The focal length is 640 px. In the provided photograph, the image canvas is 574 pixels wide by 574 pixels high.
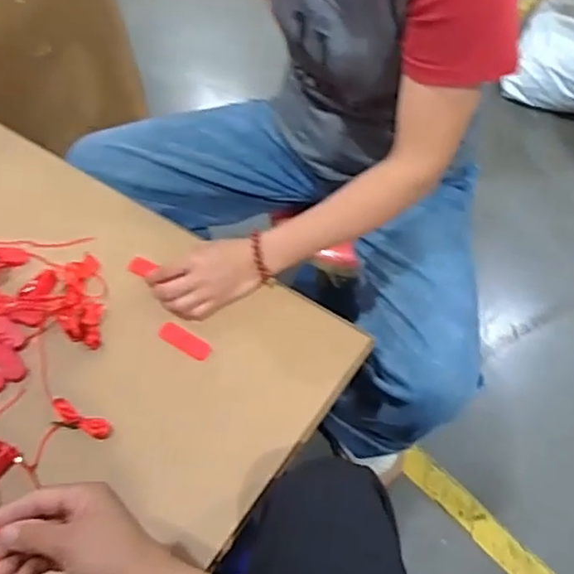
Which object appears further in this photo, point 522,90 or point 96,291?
point 522,90

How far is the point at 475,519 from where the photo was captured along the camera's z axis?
0.993m

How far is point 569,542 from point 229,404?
708 millimetres

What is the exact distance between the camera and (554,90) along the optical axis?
56.13 inches

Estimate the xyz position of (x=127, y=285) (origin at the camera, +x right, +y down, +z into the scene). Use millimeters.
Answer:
(-183, -3, 759)

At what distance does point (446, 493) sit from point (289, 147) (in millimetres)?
599

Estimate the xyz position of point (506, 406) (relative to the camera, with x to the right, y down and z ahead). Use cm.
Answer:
(38.9, 21.0, 111.4)

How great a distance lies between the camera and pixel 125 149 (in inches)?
36.07

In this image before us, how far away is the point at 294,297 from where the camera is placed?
72.8 centimetres

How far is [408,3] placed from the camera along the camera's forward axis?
1.938 feet

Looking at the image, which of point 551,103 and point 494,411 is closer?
point 494,411

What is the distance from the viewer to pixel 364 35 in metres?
0.648

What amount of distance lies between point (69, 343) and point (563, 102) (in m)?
1.227

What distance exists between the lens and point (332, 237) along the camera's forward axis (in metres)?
0.727

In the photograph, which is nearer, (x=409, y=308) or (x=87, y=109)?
(x=409, y=308)

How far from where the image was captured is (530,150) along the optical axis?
1413 millimetres

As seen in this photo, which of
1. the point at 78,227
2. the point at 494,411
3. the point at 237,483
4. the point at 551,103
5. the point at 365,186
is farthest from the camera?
the point at 551,103

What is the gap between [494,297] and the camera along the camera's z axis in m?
1.219

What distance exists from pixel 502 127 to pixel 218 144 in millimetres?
809

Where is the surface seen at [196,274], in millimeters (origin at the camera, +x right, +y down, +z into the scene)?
(-95, -14, 698)

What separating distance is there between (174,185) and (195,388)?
359 mm

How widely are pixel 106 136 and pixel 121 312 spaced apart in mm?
317

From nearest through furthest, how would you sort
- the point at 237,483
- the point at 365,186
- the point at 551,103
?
the point at 237,483, the point at 365,186, the point at 551,103
